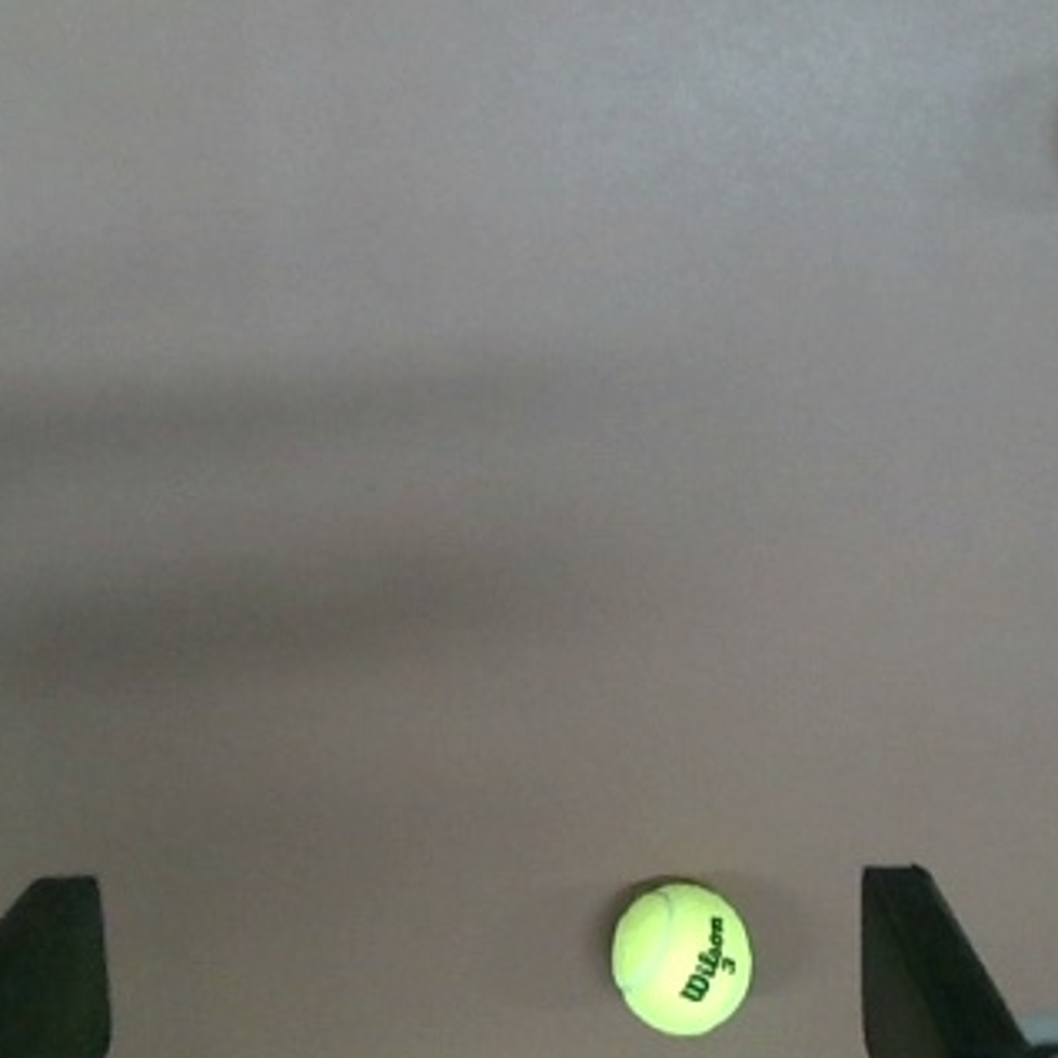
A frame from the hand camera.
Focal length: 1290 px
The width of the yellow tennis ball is 7 centimeters.
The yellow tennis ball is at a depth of 61 centimeters.
